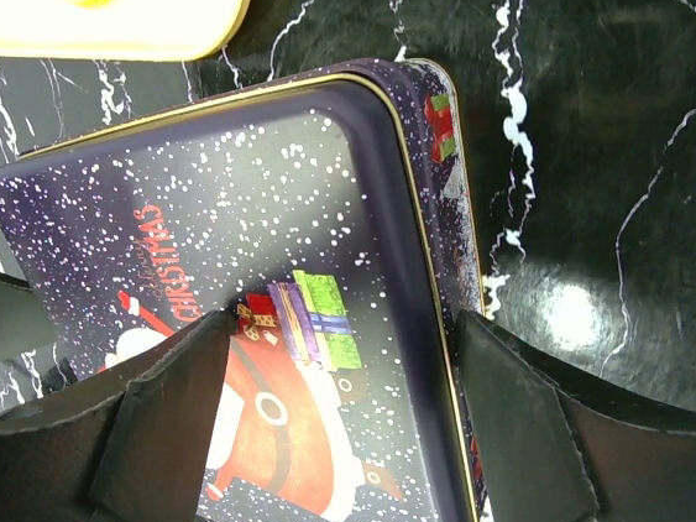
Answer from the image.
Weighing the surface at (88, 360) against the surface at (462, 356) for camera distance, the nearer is the surface at (462, 356).
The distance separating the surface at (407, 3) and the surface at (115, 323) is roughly 15.3 cm.
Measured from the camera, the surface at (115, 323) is 18.0 cm away.
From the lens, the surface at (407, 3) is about 15.8 cm away.
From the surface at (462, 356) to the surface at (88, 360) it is 15.7 cm.
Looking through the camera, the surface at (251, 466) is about 17.8 cm away.
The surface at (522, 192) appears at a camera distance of 16.3 cm.
